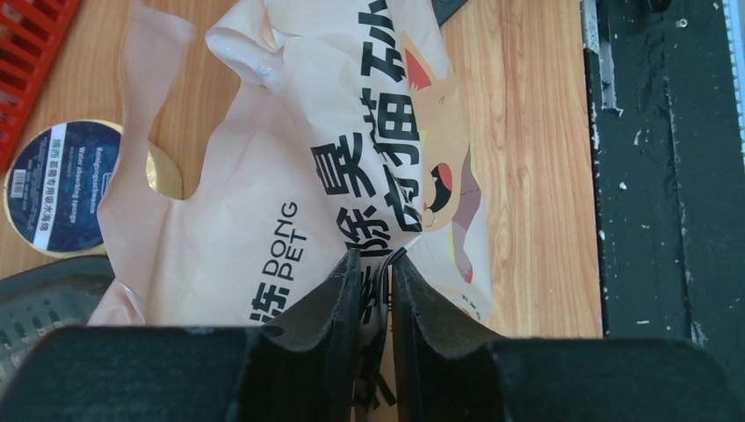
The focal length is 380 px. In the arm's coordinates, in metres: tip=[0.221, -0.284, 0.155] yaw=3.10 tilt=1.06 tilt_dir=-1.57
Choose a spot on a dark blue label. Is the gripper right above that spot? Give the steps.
Dark blue label: at (63, 167)
Going straight down, the gripper lands at: (375, 259)
Error right in the image ≈ -0.228 m
Error up in the image ≈ 0.066 m
Image right, in the arm's axes = (cos(yaw), sin(yaw)) = (cos(3.10), sin(3.10)) = (-0.999, 0.042)
Image up, in the arm's axes = (-sin(yaw), cos(yaw)) = (-0.042, -0.999)
Move = error right × image right + error up × image up = -0.228 × (-0.999, 0.042) + 0.066 × (-0.042, -0.999) = (0.225, -0.076) m
Goal = tip + move = (0.221, -0.284) + (0.225, -0.076) = (0.446, -0.360) m
Distance to move = √(0.225² + (-0.076)²) = 0.237 m
Lined up (within 0.02 m)? 0.237 ≥ 0.02, so no
